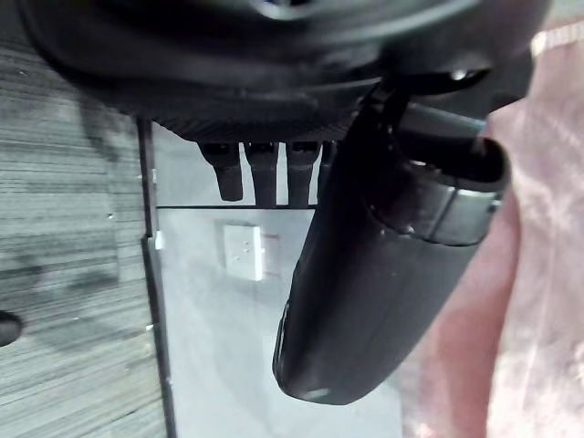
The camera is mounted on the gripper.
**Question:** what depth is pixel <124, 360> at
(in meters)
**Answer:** Looks like 0.657 m.

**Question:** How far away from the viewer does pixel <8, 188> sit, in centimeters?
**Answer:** 50.0 cm from the camera.

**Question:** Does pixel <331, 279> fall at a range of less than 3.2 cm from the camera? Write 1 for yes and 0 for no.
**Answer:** 0

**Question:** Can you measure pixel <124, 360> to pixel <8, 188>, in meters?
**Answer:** It comes to 0.434 m.

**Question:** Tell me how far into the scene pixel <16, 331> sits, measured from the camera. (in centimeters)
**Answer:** It's about 51.4 cm away.

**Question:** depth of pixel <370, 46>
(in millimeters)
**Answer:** Estimated at 43 mm.

